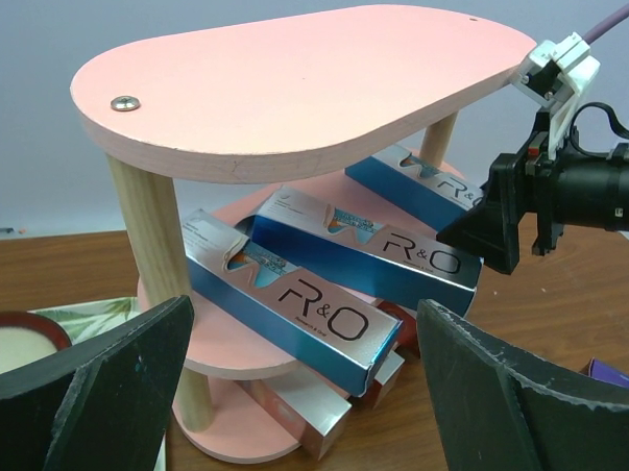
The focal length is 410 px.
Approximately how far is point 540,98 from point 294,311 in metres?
0.232

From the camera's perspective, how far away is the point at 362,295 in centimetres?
33.7

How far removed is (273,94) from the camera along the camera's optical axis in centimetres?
22.0

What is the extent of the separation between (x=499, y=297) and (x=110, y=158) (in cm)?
57.8

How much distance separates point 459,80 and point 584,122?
689 mm

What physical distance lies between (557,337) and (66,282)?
69.4 cm

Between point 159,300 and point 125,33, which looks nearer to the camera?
point 159,300

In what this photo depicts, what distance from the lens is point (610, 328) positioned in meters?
0.583

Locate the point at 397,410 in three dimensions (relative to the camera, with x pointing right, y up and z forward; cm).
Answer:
(9.7, -20.3, 46.3)

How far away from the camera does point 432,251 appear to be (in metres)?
0.325

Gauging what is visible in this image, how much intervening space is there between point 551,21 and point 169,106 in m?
0.677

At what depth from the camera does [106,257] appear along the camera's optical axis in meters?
0.607

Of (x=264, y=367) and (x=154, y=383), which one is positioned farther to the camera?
(x=264, y=367)

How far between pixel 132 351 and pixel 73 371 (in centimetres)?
2.1

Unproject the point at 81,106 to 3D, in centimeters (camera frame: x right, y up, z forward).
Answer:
(-10.8, 6.0, 19.1)

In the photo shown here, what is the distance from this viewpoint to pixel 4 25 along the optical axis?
48.7 cm

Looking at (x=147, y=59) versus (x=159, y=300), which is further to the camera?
(x=159, y=300)

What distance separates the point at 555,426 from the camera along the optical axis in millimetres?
60

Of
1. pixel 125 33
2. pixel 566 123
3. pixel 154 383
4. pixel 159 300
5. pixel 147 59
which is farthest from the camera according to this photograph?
pixel 125 33

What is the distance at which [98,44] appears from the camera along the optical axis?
518 millimetres

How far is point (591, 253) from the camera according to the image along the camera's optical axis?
715 millimetres

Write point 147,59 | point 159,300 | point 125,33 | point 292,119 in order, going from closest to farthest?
point 292,119
point 147,59
point 159,300
point 125,33

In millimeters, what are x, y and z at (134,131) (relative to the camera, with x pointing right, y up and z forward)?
(-78, 45, 177)
